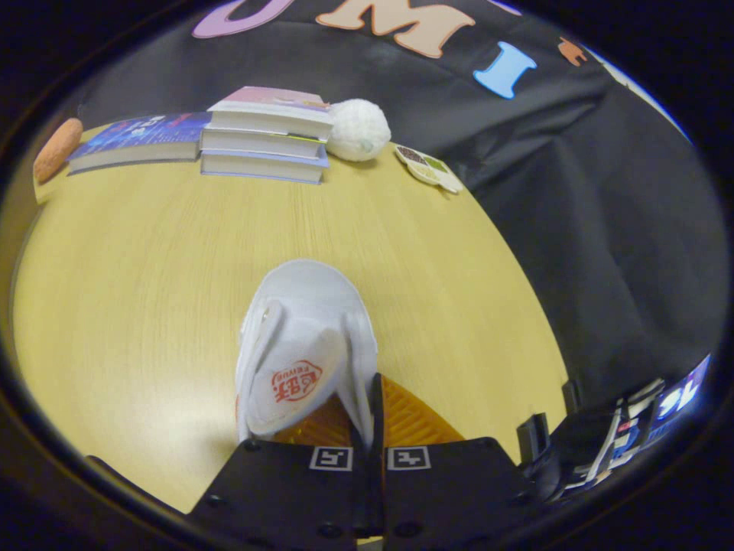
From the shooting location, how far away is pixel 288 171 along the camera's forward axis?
0.30m

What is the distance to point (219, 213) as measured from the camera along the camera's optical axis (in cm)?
23.5

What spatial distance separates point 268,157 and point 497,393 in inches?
16.70

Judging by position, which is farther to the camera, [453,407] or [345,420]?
[453,407]

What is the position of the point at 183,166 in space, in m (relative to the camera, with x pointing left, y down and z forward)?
(0.255, -0.178, 0.247)

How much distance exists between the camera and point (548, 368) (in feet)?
0.93

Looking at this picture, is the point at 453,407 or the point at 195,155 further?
the point at 195,155

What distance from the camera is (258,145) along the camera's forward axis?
0.25m

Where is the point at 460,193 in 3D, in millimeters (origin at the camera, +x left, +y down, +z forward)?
(-226, -229, 550)

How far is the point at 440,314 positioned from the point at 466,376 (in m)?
0.08

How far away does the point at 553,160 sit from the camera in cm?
64.6

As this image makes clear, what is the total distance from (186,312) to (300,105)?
1.121 ft

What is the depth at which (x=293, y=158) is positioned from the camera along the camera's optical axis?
0.29 meters

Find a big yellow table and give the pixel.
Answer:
[142,291]

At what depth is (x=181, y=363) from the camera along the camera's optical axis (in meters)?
0.14

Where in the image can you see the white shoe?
(303, 336)

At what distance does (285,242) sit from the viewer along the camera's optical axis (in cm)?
24.8

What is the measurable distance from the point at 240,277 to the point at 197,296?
4.4 centimetres
